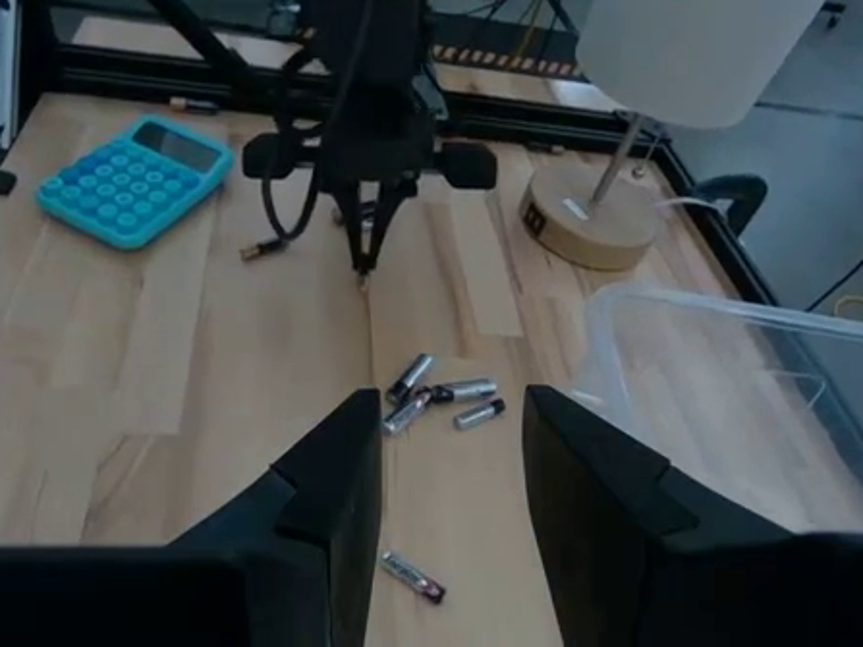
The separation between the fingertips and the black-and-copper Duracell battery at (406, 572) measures twelve inches.
